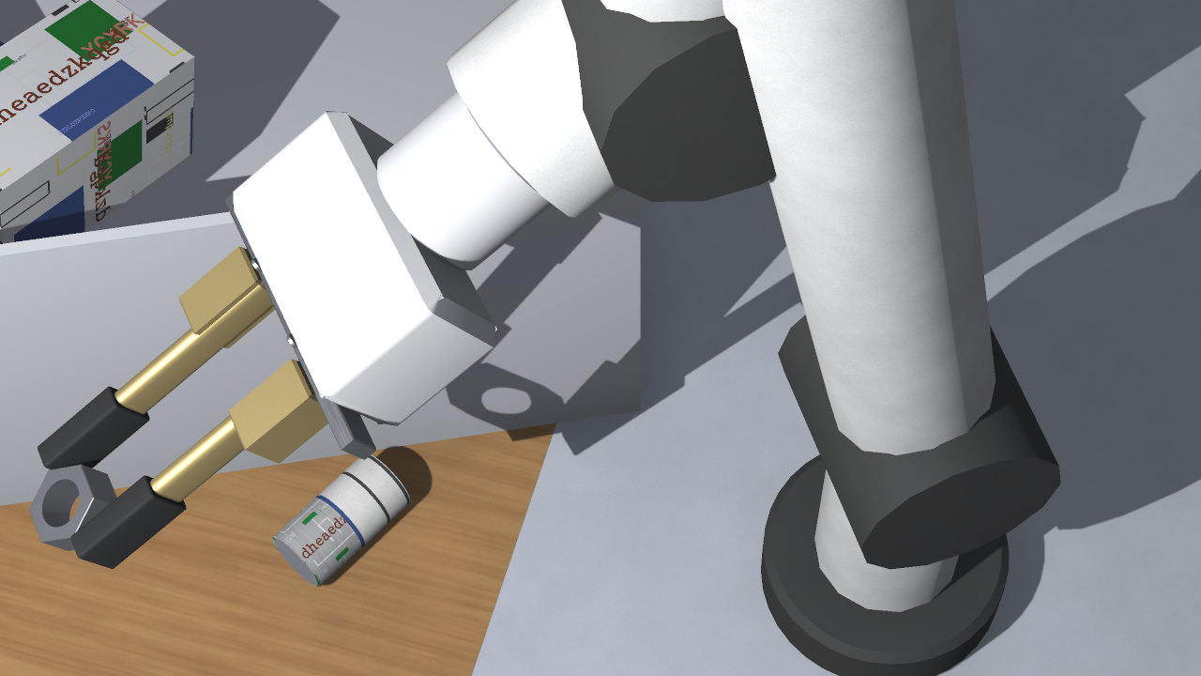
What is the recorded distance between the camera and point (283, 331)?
0.991 meters

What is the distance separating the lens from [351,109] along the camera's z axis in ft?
3.949

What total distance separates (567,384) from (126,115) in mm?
246

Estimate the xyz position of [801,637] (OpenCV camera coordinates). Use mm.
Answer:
(94, 140, 1028)

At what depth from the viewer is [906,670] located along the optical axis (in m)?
1.019

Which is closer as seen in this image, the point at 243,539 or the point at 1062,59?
the point at 243,539

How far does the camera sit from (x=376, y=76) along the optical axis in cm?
121.4

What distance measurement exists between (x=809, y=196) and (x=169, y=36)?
627mm

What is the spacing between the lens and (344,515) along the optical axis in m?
1.050

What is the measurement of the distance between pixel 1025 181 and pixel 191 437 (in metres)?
0.458

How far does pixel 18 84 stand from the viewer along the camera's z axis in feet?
3.369

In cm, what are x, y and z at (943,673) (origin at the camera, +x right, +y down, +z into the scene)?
(16.2, 15.8, 104.0)

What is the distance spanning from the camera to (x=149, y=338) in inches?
38.50

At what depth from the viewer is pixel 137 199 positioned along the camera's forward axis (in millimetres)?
1177

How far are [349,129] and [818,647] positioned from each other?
41.0 centimetres

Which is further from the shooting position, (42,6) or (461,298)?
(42,6)

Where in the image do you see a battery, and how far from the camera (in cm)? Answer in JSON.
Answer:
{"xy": [342, 519], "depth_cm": 105.0}

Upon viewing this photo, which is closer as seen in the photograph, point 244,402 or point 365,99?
point 244,402
